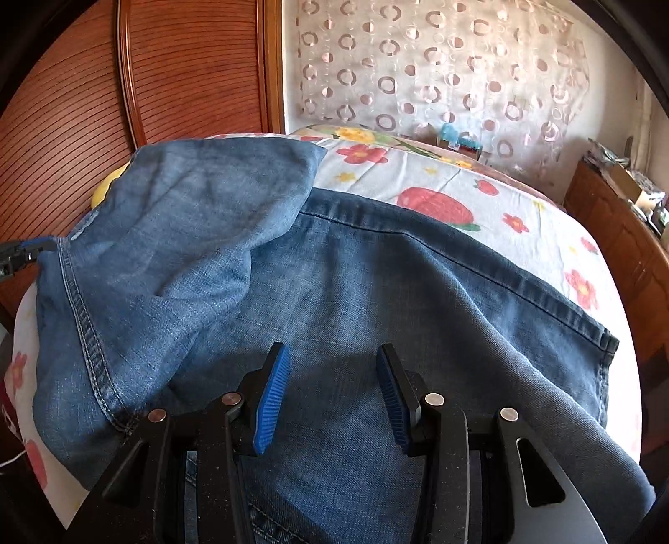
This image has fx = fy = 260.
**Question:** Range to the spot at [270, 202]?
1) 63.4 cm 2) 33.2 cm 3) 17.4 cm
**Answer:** 3)

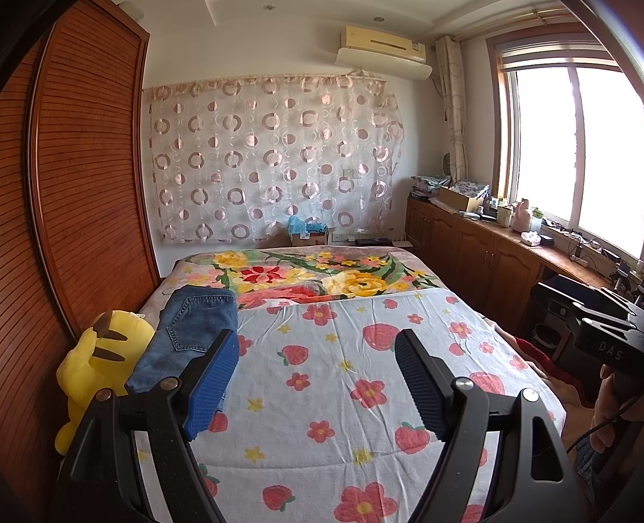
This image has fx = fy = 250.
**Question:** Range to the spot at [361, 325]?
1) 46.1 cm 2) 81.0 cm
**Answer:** 1)

